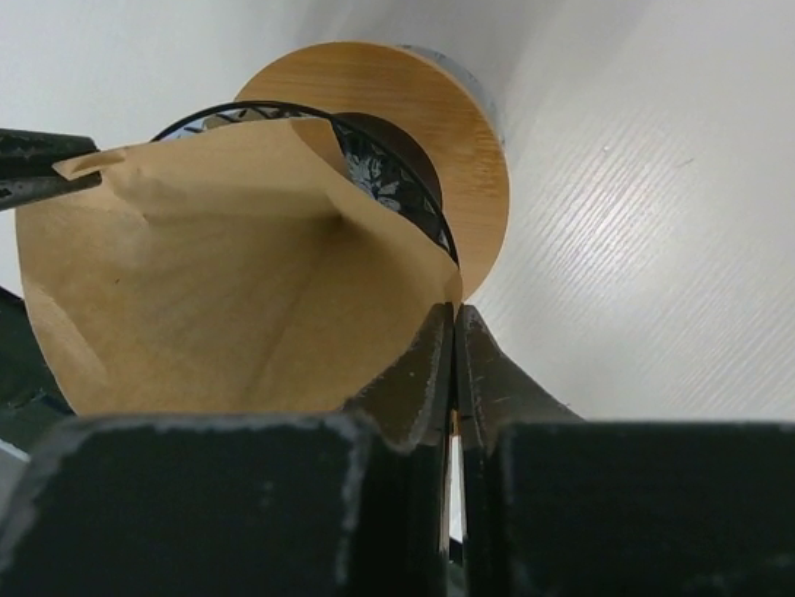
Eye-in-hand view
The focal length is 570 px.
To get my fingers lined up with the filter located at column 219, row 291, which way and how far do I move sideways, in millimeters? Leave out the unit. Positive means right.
-71
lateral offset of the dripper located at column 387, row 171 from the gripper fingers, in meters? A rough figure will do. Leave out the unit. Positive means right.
-0.02
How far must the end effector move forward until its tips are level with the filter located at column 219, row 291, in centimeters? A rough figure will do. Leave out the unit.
2
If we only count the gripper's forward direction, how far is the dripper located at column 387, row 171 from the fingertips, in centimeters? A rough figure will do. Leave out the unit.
6
